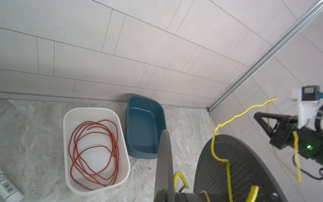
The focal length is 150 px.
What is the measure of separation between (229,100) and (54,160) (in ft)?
2.920

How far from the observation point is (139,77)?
64.2 cm

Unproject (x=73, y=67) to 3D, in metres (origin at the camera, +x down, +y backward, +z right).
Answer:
(-0.100, -0.513, -0.283)

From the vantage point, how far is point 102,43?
1.592ft

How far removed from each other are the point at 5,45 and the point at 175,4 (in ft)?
1.504

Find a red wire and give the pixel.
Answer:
(114,148)

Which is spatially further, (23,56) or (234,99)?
(234,99)

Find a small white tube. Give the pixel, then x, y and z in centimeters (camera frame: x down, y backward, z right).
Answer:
(4,184), at (17.2, -33.6, -34.5)

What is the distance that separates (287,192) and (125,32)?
92.2 cm

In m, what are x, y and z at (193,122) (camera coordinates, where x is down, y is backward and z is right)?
(0.115, -0.831, 0.174)

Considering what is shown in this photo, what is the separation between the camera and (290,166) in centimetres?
66.3

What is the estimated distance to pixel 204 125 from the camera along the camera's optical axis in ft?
2.848

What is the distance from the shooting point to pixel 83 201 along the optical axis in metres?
0.400

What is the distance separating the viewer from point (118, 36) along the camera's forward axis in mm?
485

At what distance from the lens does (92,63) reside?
0.523 metres

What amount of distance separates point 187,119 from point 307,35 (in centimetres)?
63.4

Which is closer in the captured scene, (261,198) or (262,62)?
(261,198)

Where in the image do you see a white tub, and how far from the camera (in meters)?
(92, 110), 0.516 meters

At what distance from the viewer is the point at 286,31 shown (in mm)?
702
